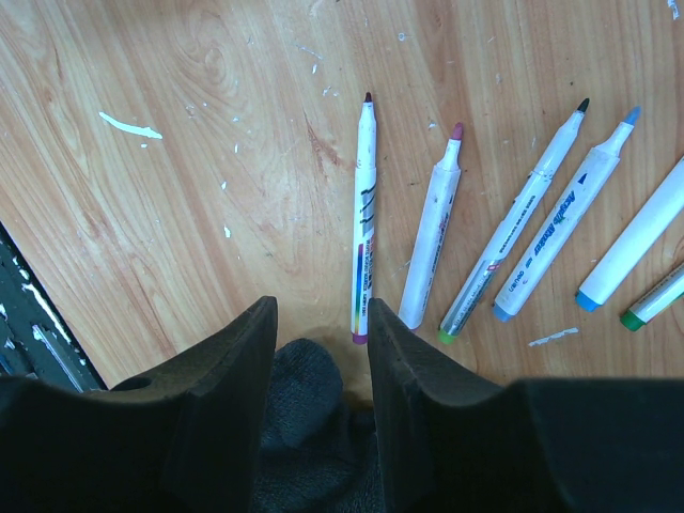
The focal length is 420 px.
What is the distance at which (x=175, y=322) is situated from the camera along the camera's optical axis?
26.0 cm

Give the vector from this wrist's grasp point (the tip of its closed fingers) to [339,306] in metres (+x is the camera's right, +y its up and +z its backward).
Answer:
(0.007, -0.010, -0.088)

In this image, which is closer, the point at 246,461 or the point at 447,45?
the point at 246,461

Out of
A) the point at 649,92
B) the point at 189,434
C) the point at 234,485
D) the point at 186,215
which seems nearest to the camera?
the point at 189,434

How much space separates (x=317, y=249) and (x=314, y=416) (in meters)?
0.09

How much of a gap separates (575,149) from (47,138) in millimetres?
264

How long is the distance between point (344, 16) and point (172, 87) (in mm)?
88

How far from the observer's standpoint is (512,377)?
24.0 cm

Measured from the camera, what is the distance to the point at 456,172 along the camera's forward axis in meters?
0.19

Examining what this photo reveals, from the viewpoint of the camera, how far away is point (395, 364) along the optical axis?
86mm

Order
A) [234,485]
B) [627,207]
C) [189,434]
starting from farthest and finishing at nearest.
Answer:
[627,207]
[234,485]
[189,434]

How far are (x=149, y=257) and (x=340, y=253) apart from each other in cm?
11.3

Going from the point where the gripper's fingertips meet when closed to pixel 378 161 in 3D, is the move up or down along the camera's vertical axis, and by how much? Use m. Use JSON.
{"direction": "up", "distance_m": 0.064}

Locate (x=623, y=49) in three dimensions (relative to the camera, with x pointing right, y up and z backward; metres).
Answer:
(0.115, 0.083, -0.167)

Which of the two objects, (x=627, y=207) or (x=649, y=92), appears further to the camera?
(x=627, y=207)

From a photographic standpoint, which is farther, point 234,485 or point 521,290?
point 521,290

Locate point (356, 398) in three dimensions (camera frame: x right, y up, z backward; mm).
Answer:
(11, -92, -264)

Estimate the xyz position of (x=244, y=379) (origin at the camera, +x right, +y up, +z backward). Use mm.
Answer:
(-22, -29, -96)

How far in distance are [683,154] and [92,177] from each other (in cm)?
28.9

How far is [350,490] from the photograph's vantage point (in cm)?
19.3

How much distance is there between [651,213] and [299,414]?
18.9cm

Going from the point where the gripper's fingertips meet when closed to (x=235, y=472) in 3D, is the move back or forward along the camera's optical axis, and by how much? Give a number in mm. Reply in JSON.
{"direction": "back", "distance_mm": 59}

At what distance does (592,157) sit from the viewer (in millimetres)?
180

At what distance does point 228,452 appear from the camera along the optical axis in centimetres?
8.4

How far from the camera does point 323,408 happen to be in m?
0.22

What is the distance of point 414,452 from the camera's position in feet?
0.20

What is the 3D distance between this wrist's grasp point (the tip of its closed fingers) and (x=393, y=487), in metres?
0.07
